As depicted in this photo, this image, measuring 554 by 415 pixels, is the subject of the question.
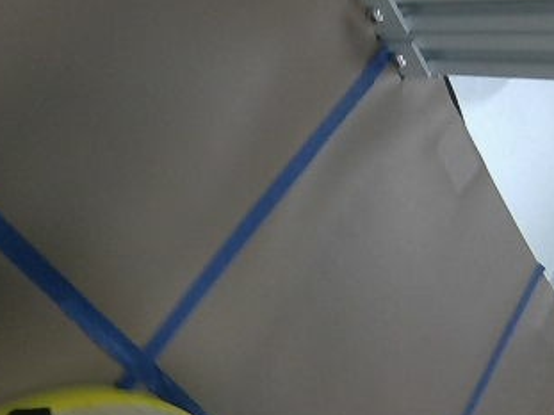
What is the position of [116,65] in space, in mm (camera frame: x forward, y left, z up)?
(338, 67, 59)

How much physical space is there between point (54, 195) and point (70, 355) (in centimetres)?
6.9

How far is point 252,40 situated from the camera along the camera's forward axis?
38.4cm

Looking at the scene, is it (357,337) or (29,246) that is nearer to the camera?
(29,246)

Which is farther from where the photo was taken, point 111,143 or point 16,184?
point 111,143

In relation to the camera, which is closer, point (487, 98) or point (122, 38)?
point (122, 38)

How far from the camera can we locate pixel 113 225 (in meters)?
0.35

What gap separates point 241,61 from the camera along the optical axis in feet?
1.25

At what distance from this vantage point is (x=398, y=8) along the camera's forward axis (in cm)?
41.3

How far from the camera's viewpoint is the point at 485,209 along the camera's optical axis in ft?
1.75

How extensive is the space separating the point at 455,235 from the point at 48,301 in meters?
0.27

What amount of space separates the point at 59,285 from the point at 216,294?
0.08 m

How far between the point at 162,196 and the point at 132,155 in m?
0.03

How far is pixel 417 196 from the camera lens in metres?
0.49

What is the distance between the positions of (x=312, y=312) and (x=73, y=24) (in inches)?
7.96

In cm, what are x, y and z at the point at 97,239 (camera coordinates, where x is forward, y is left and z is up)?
(34.6, 7.6, -1.3)

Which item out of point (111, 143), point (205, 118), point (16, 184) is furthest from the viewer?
point (205, 118)

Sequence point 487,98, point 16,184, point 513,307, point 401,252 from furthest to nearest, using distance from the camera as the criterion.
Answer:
point 487,98 > point 513,307 > point 401,252 > point 16,184

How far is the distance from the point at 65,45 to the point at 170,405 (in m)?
0.16

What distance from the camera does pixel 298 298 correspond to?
1.421 ft

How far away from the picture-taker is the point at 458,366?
0.54 meters

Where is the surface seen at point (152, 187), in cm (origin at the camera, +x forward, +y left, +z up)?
(36.0, 5.5, 0.9)

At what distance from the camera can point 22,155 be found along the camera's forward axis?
31.7cm
